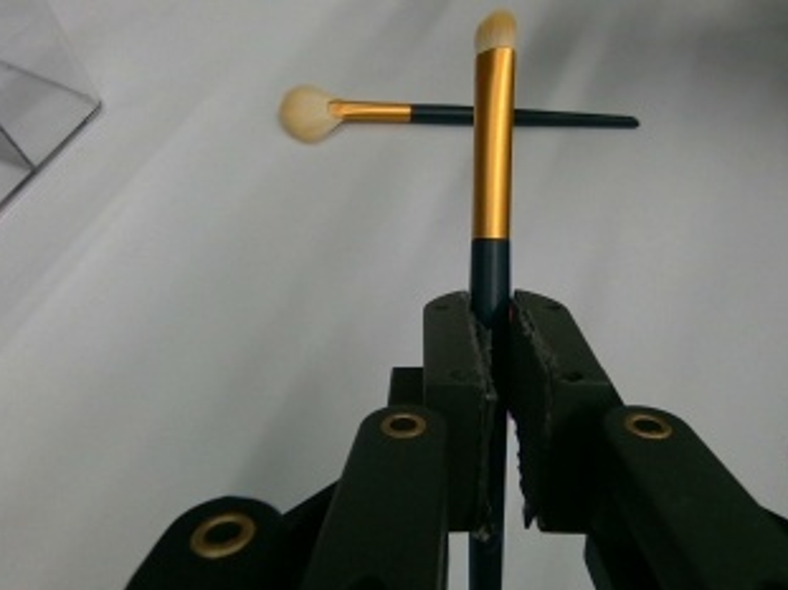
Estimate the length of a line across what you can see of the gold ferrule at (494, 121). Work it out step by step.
Real size ≈ 3.2 cm
Opposite edges: (494, 49), (494, 236)
Apparent size = 236 − 49 = 187 px
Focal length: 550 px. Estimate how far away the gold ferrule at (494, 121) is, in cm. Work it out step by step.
Distance = focal length × real size / apparent size = 550 × 3.2 / 187 = 9.4 cm
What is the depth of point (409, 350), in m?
0.20
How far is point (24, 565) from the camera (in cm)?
15.4
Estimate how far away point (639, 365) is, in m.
0.20
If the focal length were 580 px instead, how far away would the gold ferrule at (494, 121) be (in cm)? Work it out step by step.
Distance = focal length × real size / apparent size = 580 × 3.2 / 187 = 9.9 cm
